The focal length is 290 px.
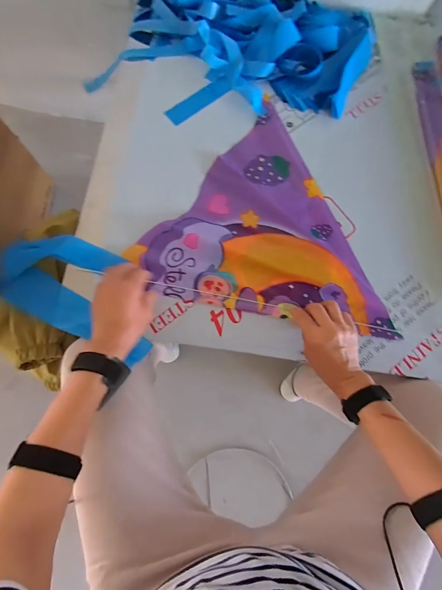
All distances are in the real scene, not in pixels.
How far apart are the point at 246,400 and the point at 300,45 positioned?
910 mm

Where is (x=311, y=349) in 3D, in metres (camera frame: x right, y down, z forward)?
(0.138, 0.082, 0.444)

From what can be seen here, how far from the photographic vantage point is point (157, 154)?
21.23 inches

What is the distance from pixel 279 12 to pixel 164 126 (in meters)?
0.335

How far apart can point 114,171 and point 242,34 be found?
401 millimetres

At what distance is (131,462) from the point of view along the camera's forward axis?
39.5cm

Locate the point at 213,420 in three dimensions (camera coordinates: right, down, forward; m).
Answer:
(-0.023, 0.400, 0.934)

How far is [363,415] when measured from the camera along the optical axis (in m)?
0.388

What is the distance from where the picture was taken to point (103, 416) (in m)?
0.408

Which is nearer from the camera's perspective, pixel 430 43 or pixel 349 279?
pixel 349 279

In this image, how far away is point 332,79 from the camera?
59.7 cm

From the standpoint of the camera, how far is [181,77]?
1.994 ft

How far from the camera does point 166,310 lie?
50.1 centimetres

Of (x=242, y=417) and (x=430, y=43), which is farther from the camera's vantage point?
(x=242, y=417)

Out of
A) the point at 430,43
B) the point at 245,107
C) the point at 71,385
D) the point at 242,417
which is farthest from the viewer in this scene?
the point at 242,417

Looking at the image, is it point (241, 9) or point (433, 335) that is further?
point (241, 9)

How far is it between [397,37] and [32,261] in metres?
0.912

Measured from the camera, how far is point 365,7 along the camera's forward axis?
663 mm

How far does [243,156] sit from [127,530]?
24.37 inches

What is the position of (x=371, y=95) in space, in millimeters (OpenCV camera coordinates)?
(321, -426, 626)

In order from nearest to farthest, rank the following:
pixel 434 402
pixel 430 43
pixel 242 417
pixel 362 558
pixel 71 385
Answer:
pixel 71 385
pixel 362 558
pixel 434 402
pixel 430 43
pixel 242 417

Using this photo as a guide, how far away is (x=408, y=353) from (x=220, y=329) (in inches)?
12.81

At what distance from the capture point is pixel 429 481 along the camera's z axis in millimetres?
316
